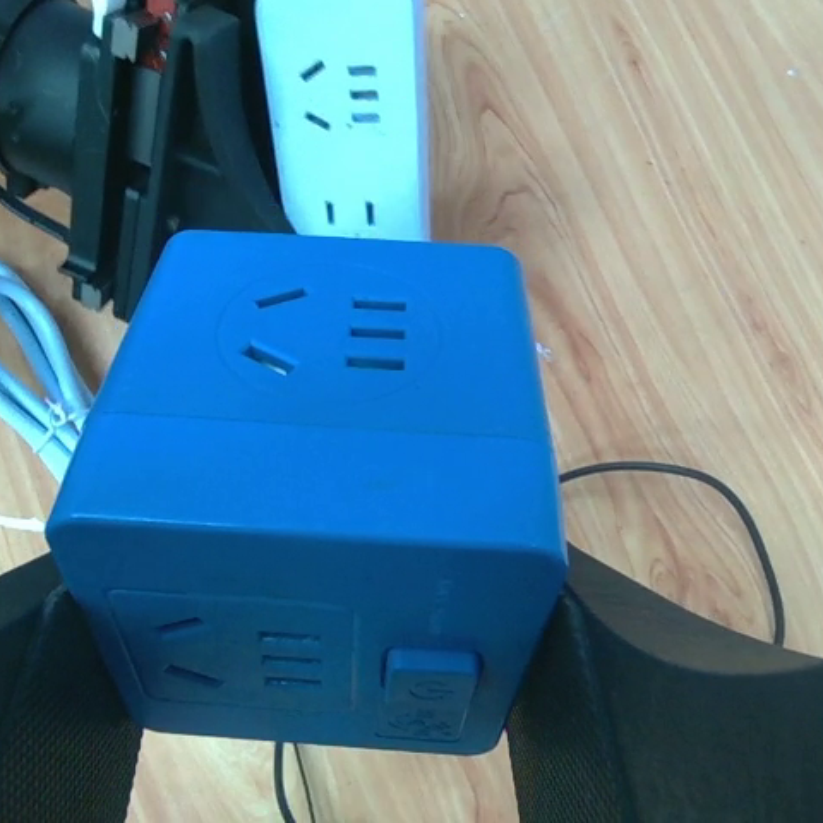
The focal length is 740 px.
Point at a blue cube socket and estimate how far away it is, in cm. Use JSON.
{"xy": [307, 522], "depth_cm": 8.2}
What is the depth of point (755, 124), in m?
0.317
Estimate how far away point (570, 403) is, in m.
0.313
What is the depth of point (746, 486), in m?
0.305
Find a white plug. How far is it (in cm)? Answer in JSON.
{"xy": [357, 146], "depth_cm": 19.8}
